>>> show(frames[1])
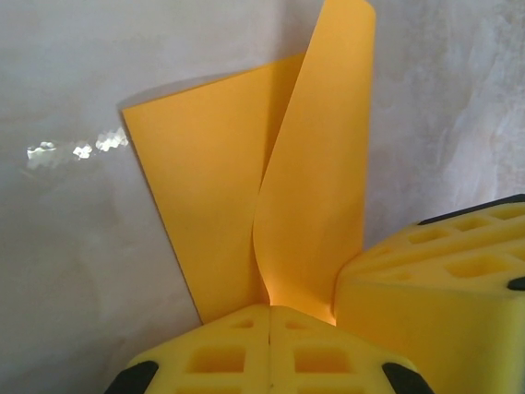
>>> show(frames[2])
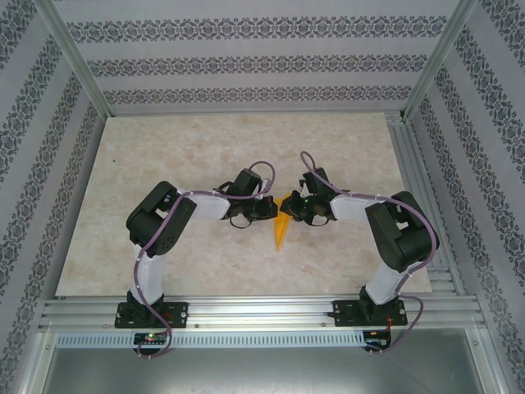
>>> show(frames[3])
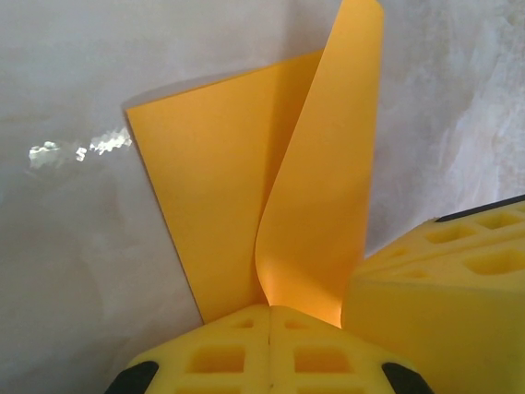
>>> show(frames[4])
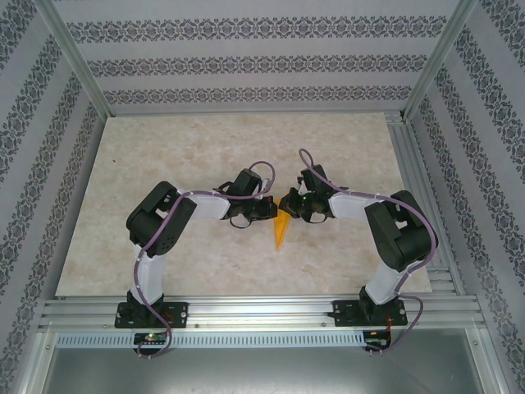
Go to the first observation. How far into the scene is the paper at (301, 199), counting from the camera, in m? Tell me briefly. Estimated at 0.099 meters.
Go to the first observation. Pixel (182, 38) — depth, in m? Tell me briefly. 0.072 meters, roughly.
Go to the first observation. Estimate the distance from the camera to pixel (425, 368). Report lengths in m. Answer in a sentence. It's about 0.078 meters away.
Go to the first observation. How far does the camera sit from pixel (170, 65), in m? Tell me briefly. 0.071 meters from the camera.
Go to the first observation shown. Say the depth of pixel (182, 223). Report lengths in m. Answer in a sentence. The depth is 0.077 meters.
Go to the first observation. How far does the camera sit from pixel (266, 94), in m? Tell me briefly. Roughly 0.088 meters from the viewpoint.
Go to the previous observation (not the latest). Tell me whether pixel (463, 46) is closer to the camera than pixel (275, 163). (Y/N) N
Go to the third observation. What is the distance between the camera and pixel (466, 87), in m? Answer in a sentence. It's about 0.172 meters away.
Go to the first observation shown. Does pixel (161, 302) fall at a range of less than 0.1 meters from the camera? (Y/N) Y
